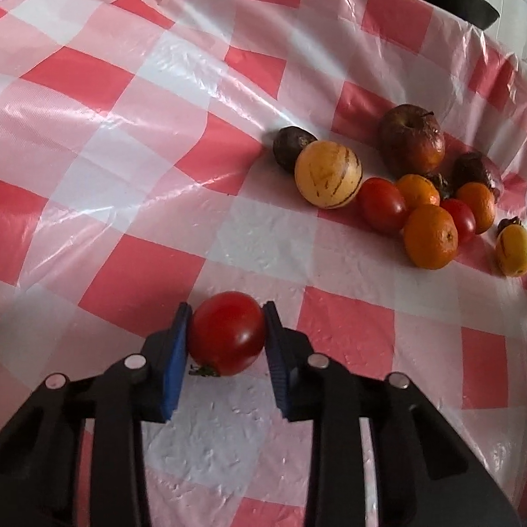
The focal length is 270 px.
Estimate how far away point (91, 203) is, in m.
0.144
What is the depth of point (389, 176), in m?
0.206
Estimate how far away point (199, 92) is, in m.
0.167
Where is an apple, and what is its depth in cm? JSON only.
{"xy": [412, 140], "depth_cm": 16.6}
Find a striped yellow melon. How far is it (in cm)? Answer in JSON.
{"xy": [328, 175], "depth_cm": 14.9}
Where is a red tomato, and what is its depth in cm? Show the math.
Position in the image: (227, 333)
Opposite edges: (188, 333), (265, 333)
Apparent span = 265 - 188 = 77 px
Real span ≈ 3.0 cm
Distance from the camera = focal length * real span / apparent span = 270 * 3.0 / 77 = 10.5 cm
